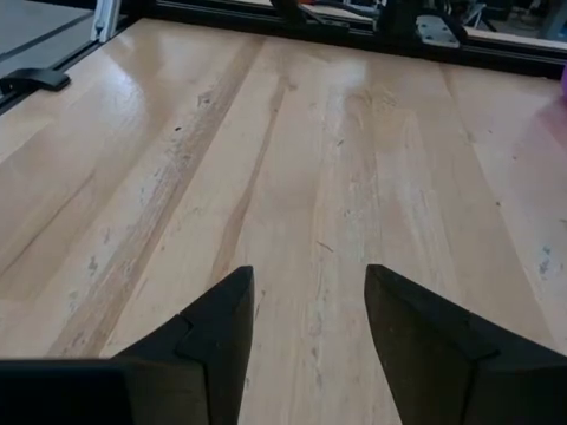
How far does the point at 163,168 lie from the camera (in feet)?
0.951

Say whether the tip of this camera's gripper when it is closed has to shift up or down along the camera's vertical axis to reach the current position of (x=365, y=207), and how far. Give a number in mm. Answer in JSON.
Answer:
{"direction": "up", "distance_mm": 23}

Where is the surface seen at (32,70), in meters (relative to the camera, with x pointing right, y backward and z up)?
(-0.250, -0.370, 0.142)

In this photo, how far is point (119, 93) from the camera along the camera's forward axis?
14.48 inches

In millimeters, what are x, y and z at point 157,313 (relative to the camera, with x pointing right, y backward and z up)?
(-67, -200, -54)

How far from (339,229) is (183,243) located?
10.4cm

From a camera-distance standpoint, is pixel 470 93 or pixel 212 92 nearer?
pixel 212 92

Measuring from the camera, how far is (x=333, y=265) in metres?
0.238

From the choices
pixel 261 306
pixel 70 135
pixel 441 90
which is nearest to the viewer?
pixel 261 306

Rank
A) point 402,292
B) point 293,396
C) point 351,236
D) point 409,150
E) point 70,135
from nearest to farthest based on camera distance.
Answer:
point 402,292, point 293,396, point 351,236, point 70,135, point 409,150

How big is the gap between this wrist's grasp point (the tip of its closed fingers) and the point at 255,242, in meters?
0.138

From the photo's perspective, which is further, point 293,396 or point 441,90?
point 441,90

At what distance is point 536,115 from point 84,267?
47.4 centimetres

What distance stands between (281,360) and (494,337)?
0.458 feet

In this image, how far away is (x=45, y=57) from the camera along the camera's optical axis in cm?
42.0

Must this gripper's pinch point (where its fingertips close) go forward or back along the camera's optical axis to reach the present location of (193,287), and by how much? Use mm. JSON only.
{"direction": "forward", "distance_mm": 105}

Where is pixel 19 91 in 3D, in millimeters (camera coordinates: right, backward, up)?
(-252, -353, 115)

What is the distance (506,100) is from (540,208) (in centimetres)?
20.5

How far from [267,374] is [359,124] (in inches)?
10.44

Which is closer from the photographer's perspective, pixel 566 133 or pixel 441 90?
pixel 566 133

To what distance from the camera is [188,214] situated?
25.7 centimetres

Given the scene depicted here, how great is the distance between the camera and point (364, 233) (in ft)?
0.863

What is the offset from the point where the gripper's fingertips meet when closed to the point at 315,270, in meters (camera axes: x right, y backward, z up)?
(0.012, -0.124, -0.017)

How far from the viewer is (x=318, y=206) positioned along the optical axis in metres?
0.279

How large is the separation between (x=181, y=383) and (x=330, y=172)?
0.893 ft

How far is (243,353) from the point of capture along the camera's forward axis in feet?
0.284

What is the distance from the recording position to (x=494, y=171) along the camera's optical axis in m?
0.338
